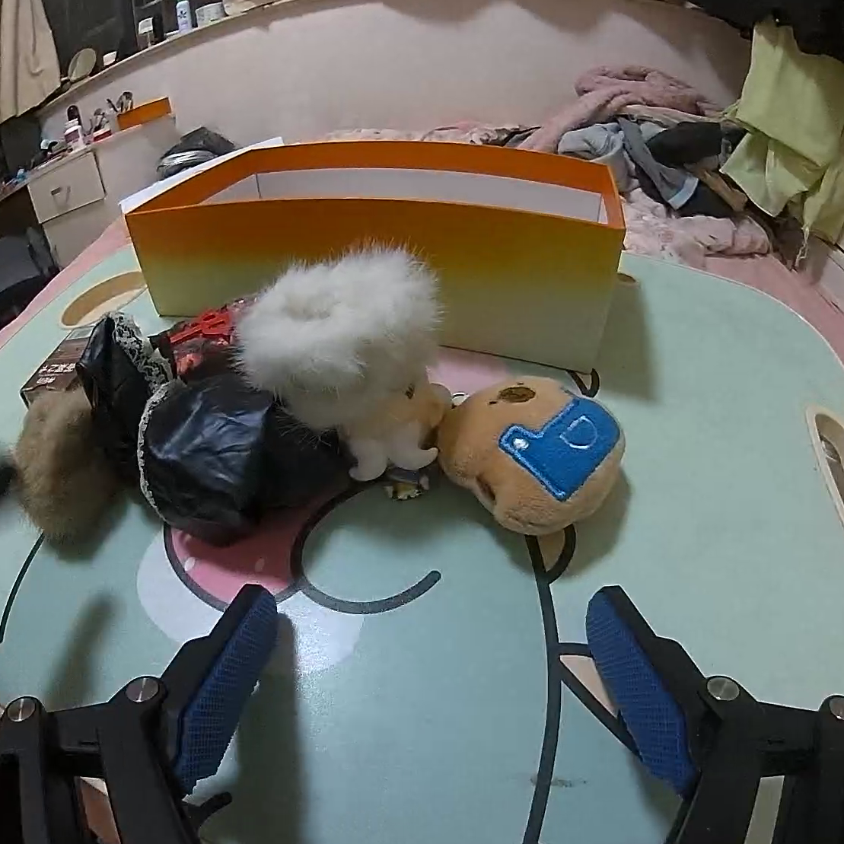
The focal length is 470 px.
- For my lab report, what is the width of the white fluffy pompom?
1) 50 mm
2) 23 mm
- 1
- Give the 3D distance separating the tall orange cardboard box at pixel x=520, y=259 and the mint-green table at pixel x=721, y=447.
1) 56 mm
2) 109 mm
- 2
